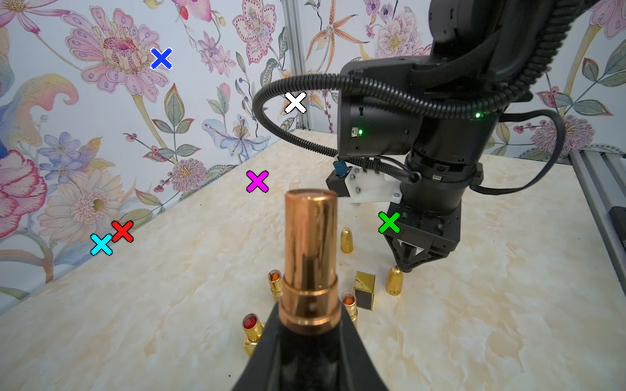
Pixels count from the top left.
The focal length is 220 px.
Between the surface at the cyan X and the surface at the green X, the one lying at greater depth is the surface at the cyan X.
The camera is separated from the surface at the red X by 47.6 cm.
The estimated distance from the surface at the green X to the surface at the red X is 55.4 cm.
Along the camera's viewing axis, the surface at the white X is 82.8 cm out.
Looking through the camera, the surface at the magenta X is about 55.7 cm away.
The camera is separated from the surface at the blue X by 46.4 cm.
